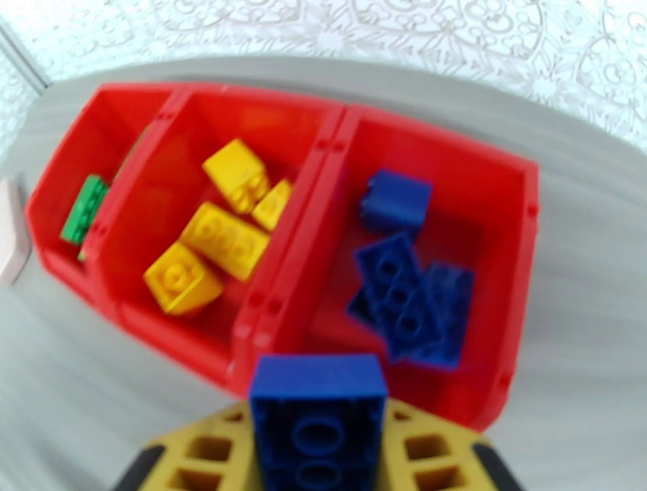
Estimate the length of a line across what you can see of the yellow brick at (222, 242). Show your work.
Real span ≈ 3.7 cm
Opposite edges: (212, 262), (237, 216)
Span in the image = √((237 - 212)² + (262 - 216)²) = 52 px
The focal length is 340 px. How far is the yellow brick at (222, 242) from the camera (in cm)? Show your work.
Distance = focal length · real span / span in the image = 340 · 3.7 / 52 = 24.2 cm
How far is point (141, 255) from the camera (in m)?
0.211
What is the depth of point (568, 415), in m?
0.174
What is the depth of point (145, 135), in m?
0.198
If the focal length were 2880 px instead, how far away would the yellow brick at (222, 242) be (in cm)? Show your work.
Distance = focal length · real span / span in the image = 2880 · 3.7 / 52 = 204.9 cm
